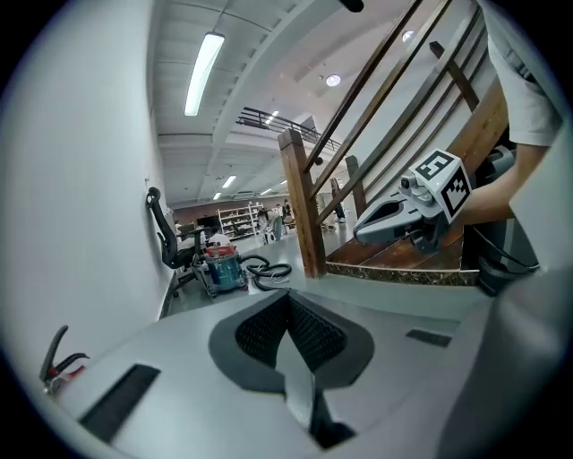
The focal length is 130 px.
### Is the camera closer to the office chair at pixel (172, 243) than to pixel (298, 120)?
yes

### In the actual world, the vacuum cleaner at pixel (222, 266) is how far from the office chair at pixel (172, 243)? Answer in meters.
0.57

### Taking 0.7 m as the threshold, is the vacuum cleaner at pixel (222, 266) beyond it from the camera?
yes

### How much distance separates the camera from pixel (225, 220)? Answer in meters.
5.37

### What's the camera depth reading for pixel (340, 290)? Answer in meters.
0.90

